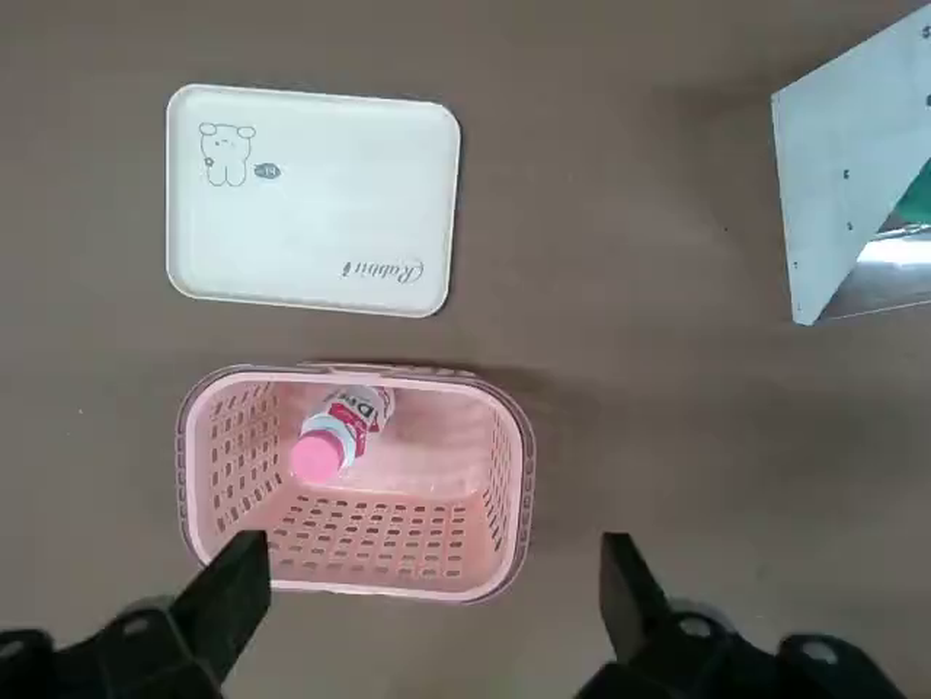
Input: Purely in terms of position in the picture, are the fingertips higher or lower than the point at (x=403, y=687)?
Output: In the picture, the fingertips appear higher than the point at (x=403, y=687).
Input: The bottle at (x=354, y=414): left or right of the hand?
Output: Horizontally, the bottle at (x=354, y=414) is offset from the gripper to the left.
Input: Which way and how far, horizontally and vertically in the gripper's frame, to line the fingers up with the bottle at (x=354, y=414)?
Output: To center the bottle at (x=354, y=414) on the tool axis, the gripper moves 0.097 meters left and 0.042 meters down.
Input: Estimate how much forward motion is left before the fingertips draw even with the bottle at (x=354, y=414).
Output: Along where the gripper points, the separation between its tips and the bottle at (x=354, y=414) is 0.334 meters.
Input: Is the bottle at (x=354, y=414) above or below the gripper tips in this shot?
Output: In the shot, the bottle at (x=354, y=414) is above the gripper tips.
